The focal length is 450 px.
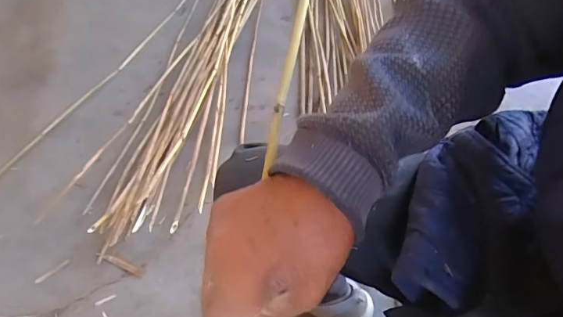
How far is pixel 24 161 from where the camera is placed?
3.655ft

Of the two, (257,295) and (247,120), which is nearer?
(257,295)

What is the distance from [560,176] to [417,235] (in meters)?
0.161

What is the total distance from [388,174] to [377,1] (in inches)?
57.01

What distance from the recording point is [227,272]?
0.240 meters

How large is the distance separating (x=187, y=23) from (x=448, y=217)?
1.187m

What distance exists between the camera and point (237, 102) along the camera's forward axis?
1.240 m

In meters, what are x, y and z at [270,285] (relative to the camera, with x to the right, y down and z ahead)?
(-0.006, 0.070, 0.244)

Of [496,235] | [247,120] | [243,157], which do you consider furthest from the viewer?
[247,120]

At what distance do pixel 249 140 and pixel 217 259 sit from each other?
3.297ft

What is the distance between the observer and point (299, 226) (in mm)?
248

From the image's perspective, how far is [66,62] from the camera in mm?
1373

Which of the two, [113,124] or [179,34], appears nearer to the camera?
[113,124]

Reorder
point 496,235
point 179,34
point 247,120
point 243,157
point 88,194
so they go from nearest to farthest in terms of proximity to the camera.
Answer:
point 496,235 → point 243,157 → point 88,194 → point 247,120 → point 179,34

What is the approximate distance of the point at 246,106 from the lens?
1227 millimetres

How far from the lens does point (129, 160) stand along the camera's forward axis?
1.029 m

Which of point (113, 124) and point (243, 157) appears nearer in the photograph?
point (243, 157)

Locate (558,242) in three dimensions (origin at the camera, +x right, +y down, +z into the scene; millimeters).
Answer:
(155, 47, 257)

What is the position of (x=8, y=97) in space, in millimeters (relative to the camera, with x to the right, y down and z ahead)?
(-844, -188, 1343)

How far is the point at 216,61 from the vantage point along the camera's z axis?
130.8 centimetres

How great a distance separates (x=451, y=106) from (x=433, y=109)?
13mm

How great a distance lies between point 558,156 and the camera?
0.854ft

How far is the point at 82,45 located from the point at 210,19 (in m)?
0.418
